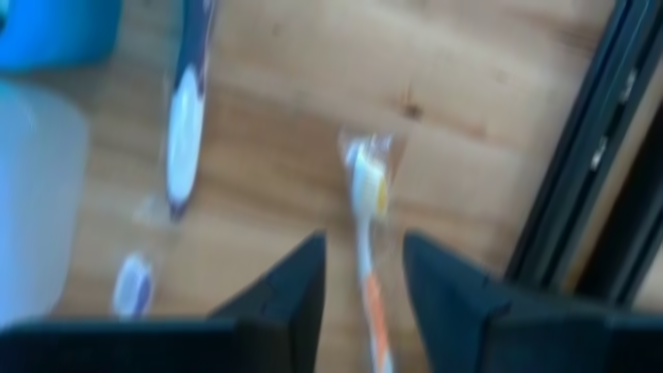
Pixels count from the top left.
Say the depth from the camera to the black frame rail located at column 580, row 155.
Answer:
The distance between the camera and the black frame rail located at column 580, row 155 comes out to 19.0 centimetres.
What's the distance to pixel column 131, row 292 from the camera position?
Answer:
Pixel column 131, row 292 appears at a camera distance of 17.2 centimetres.
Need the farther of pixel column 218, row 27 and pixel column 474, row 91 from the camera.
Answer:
Looking at pixel column 218, row 27 and pixel column 474, row 91, the one further back is pixel column 474, row 91.
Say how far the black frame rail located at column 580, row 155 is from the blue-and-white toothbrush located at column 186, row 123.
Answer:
The vector from the black frame rail located at column 580, row 155 to the blue-and-white toothbrush located at column 186, row 123 has a length of 21.1 centimetres.
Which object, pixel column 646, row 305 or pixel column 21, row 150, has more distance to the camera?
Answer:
Of pixel column 646, row 305 and pixel column 21, row 150, the more distant from the viewpoint is pixel column 646, row 305.
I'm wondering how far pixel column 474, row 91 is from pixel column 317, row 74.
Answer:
Pixel column 474, row 91 lies at a distance from pixel column 317, row 74 of about 8.7 centimetres.
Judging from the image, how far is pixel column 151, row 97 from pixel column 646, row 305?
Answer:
As the crow flies, pixel column 151, row 97 to pixel column 646, row 305 is 32.3 centimetres.
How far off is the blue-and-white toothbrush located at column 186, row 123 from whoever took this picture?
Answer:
In this image, the depth of the blue-and-white toothbrush located at column 186, row 123 is roughly 15.3 centimetres.
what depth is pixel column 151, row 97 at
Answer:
The picture puts pixel column 151, row 97 at a depth of 15.9 centimetres.
